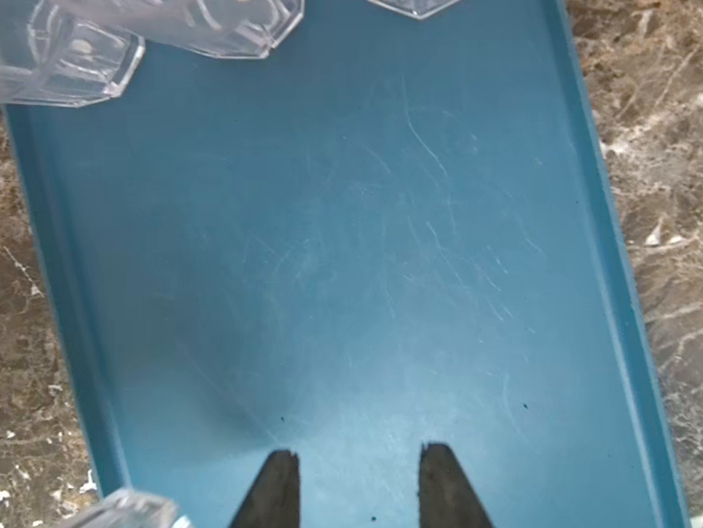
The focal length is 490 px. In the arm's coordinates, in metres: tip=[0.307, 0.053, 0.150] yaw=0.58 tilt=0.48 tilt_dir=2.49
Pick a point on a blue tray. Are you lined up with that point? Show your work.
Blue tray: pixel (334, 259)
Spot straight below the gripper: (410, 307)
Error right in the picture ≈ -0.036 m
Error up in the picture ≈ 0.019 m
Picture right, in the arm's axes = (cos(yaw), sin(yaw)) = (cos(0.58), sin(0.58)) = (0.836, 0.548)
Picture up, in the arm's axes = (-sin(yaw), cos(yaw)) = (-0.548, 0.836)
Move = error right × picture right + error up × picture up = -0.036 × (0.836, 0.548) + 0.019 × (-0.548, 0.836) = (-0.041, -0.004) m
New position = tip + move = (0.307, 0.053) + (-0.041, -0.004) = (0.266, 0.049) m
Length of the move = √((-0.041)² + (-0.004)²) = 0.041 m
Lined up (within 0.02 m)? 0.041 ≥ 0.02, so no
